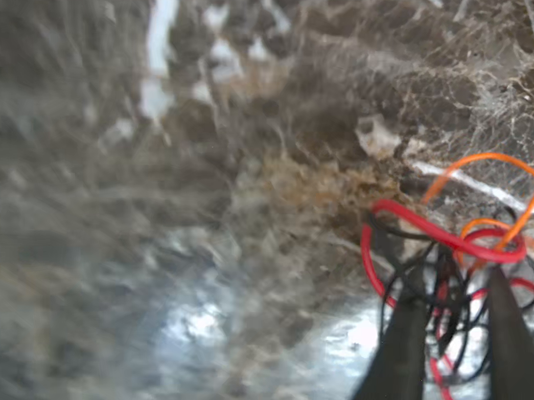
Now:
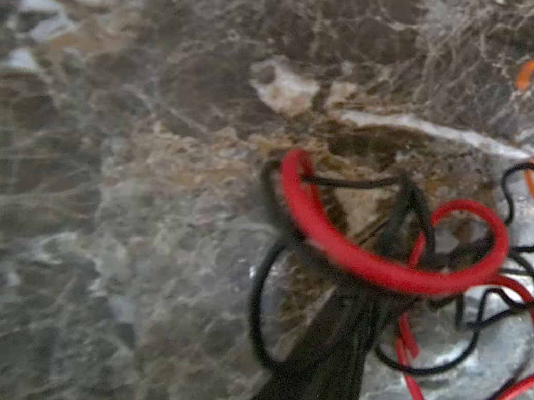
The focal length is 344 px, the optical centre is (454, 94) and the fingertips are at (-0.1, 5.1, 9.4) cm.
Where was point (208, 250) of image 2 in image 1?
[299, 256]
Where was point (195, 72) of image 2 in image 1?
[319, 118]
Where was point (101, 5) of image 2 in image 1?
[265, 61]
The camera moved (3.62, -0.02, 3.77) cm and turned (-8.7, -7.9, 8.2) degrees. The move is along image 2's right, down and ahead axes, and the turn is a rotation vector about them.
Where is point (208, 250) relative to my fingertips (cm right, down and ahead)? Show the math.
In image 1: (299, 256)
Lens distortion: small
Without the rotation = (299, 256) rotated by (8.7, 7.9, -8.2) degrees = (378, 205)
Disparity in x = 378 − 208 = 170 px
Pixels from centre = 378 − 454 = -76 px
Depth = (focal length × move right − pixels from centre × move ahead) / disparity = (344 × 3.62 − (-76) × 3.77) / 170 = (1245.28 − (-286.52)) / 170 = 1531.8 / 170 = 9.0 cm
Right of the camera ≈ -6.5 cm
Down from the camera ≈ 3.8 cm
From the fingertips = (right, down, depth) − fingertips = (-6.5, 3.8, 9.0) − (-0.1, 5.1, 9.4) = (-6.4, -1.3, -0.4) cm
Between the fingers? no
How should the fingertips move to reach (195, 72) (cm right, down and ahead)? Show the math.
In image 1: (319, 118)
Lens distortion: small
Without the rotation = (319, 118) rotated by (8.7, 7.9, -8.2) degrees = (372, 81)
Disparity in x = 372 − 195 = 177 px
Pixels from centre = 372 − 454 = -82 px
Depth = (focal length × move right − pixels from centre × move ahead) / disparity = (344 × 3.62 − (-82) × 3.77) / 177 = (1245.28 − (-309.14)) / 177 = 1554.42 / 177 = 8.8 cm
Right of the camera = (x − centre x) × depth / focal length = (195 − 454) × 8.8 / 344 = -6.6 cm
Down from the camera = (y − centre y) × depth / focal length = (72 − 94) × 8.8 / 344 = -0.6 cm
From the fingertips = (right, down, depth) − fingertips = (-6.6, -0.6, 8.8) − (-0.1, 5.1, 9.4) = (-6.5, -5.7, -0.6) cm
Between the fingers? no
